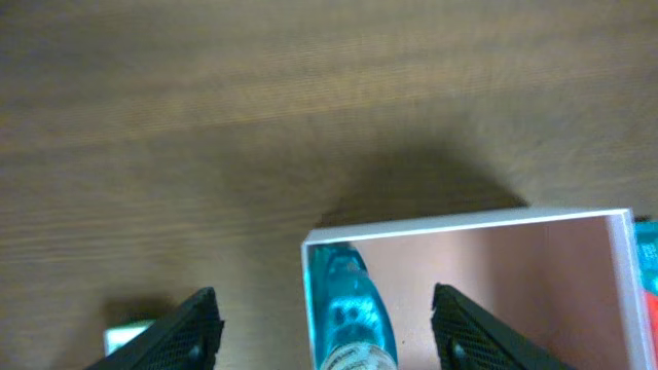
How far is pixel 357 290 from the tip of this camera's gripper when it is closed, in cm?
6.6

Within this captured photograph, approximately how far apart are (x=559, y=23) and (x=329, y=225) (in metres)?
0.274

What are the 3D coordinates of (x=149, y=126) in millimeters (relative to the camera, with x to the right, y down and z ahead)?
(-162, -53, 298)

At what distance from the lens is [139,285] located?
290 mm

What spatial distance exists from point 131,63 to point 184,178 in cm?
11.8

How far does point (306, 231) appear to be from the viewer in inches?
11.42

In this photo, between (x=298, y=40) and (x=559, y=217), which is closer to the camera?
(x=559, y=217)

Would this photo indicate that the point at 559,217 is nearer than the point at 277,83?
Yes

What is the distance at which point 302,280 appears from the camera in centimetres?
28.8

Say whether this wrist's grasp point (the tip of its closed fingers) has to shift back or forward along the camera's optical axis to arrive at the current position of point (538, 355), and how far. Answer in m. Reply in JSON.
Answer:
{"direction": "back", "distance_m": 0.037}

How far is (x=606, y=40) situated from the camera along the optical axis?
294mm

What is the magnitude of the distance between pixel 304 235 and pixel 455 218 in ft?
0.409

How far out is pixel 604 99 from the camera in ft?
0.954

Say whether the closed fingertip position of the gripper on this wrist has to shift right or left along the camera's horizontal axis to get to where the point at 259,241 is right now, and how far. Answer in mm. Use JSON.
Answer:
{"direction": "left", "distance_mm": 60}

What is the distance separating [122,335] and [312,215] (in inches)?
6.97

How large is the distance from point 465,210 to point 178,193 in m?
0.251

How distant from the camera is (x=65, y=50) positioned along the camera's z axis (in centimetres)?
30.4

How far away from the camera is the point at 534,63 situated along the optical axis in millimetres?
294

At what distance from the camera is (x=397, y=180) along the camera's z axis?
29.0 centimetres

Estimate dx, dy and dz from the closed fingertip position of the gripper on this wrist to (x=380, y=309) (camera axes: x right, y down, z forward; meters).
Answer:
(0.025, 0.025, 0.061)

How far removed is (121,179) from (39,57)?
0.459ft

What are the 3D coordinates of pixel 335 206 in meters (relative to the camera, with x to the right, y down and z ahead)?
(0.005, 0.017, 0.290)

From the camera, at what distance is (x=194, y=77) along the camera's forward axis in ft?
0.984

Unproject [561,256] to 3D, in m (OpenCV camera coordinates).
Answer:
(0.177, 0.054, 0.252)
